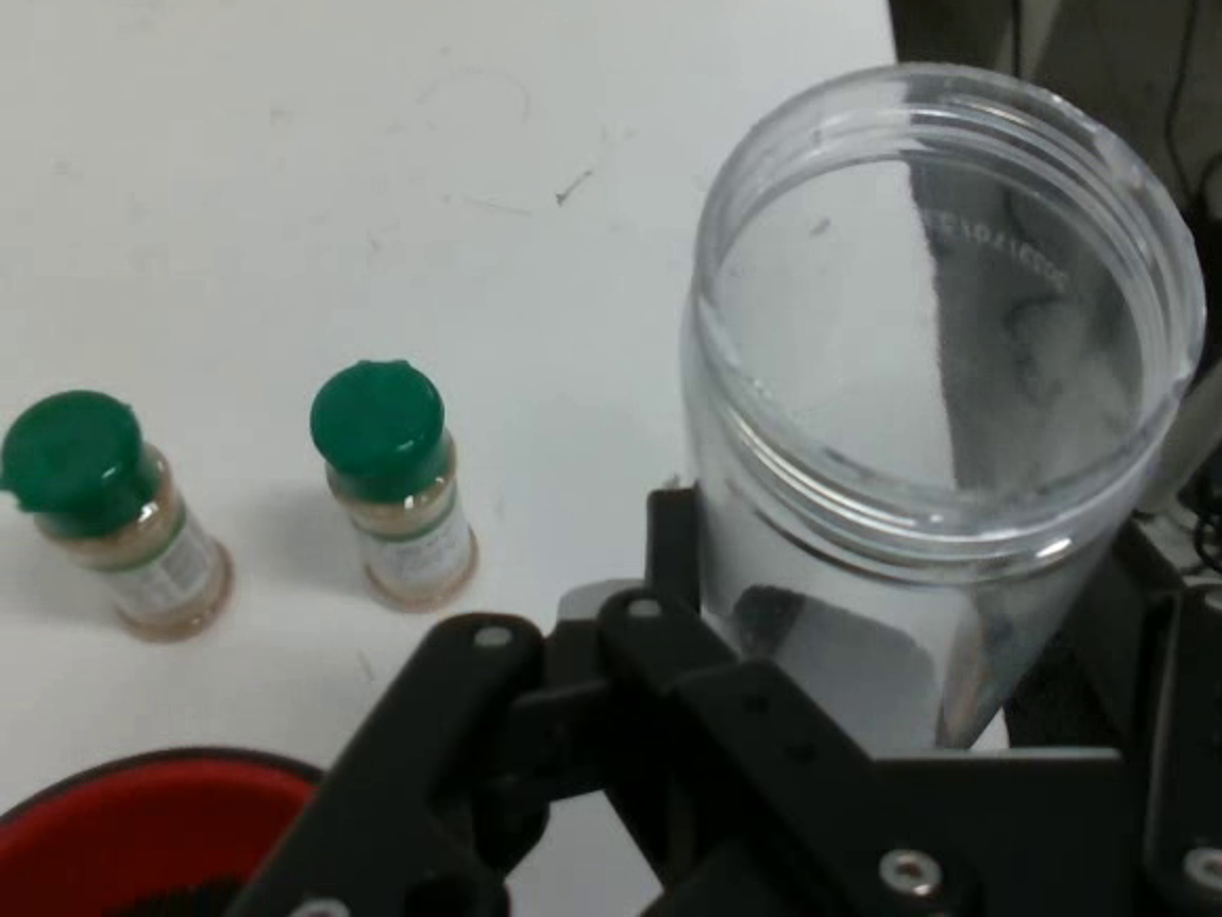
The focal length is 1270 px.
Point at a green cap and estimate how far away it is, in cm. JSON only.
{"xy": [76, 464], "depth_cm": 34.0}
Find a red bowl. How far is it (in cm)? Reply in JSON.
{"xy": [161, 823], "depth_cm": 35.1}
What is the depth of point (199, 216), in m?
0.509
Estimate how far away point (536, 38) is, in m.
0.566
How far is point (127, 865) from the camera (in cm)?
35.7
